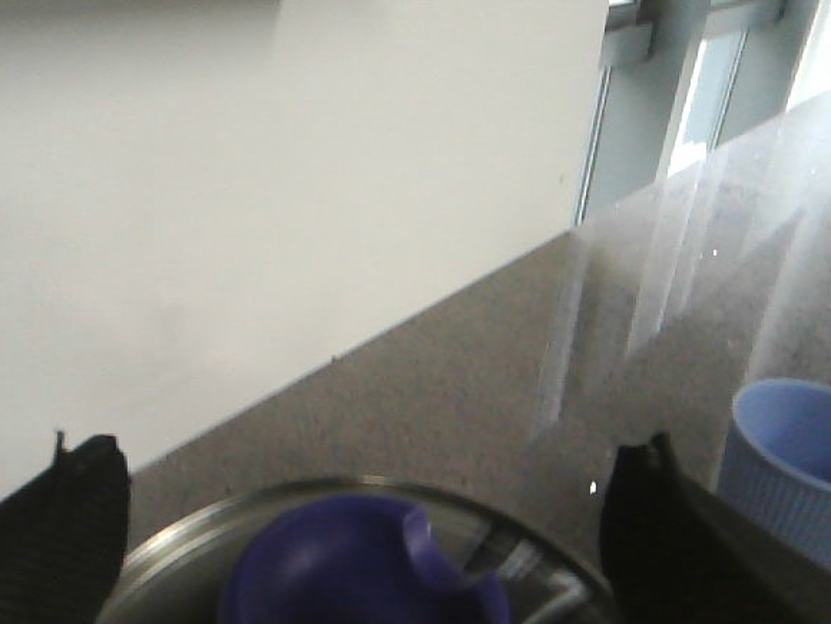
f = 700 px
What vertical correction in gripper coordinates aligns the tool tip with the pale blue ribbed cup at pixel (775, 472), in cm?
It's 12.8 cm down.
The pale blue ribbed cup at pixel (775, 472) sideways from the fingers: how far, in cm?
19.4 cm to the right, roughly.
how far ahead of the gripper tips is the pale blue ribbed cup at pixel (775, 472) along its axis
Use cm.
18.7 cm ahead.
